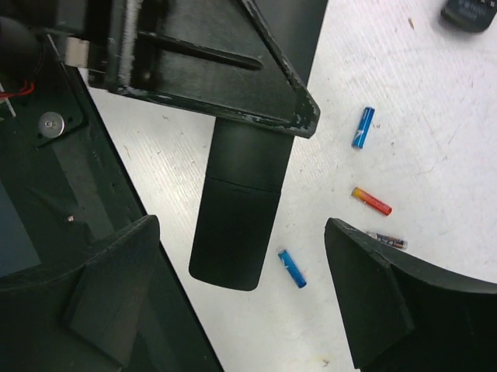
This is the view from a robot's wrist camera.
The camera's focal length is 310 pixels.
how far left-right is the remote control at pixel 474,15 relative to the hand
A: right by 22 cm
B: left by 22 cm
A: right by 22 cm
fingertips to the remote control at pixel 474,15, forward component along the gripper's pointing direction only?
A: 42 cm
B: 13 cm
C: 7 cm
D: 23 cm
D: 23 cm
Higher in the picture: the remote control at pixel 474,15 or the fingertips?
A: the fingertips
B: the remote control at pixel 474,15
B: the remote control at pixel 474,15
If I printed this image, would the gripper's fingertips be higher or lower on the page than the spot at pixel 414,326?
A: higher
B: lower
A: higher
